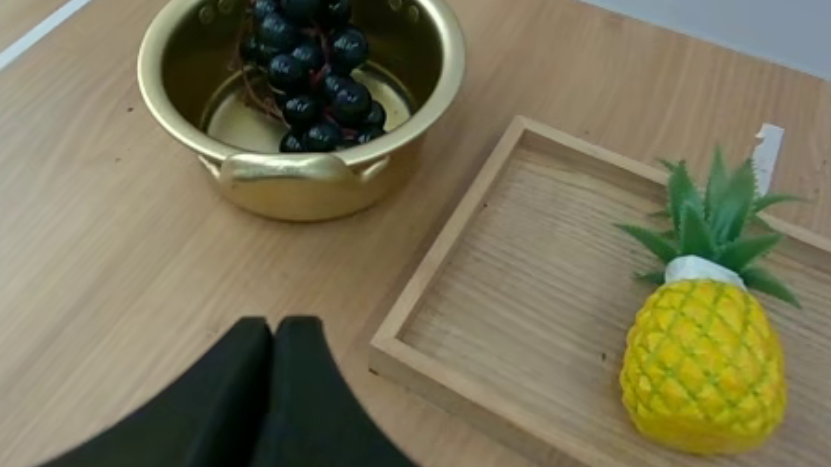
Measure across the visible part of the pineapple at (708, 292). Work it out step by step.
Physical span: about 11.6 cm
Edges: (708, 181), (708, 453)
Span in the image = 453 - 181 = 272 px
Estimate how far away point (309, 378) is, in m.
0.094
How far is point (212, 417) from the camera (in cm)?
7.7
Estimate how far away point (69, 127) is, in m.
0.432
